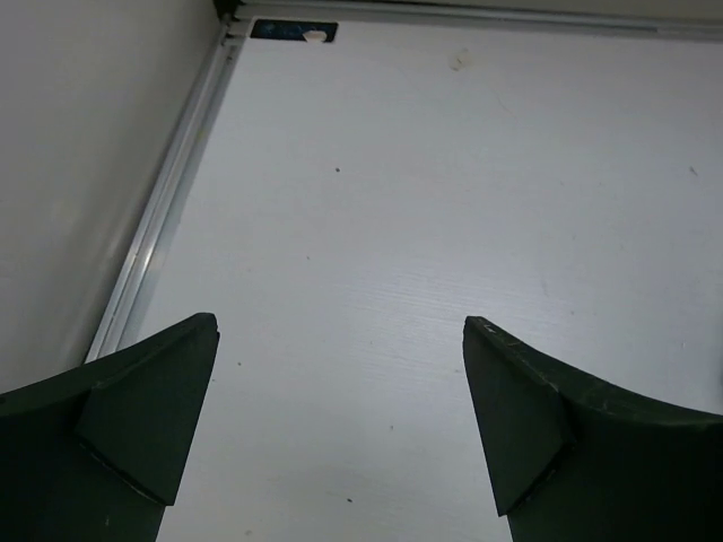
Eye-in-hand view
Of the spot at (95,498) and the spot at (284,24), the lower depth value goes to the spot at (95,498).
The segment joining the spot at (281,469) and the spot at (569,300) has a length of eleven inches.
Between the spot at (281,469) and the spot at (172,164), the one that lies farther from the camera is the spot at (172,164).
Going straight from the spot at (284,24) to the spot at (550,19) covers thirteen inches.
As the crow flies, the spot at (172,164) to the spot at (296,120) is six inches.
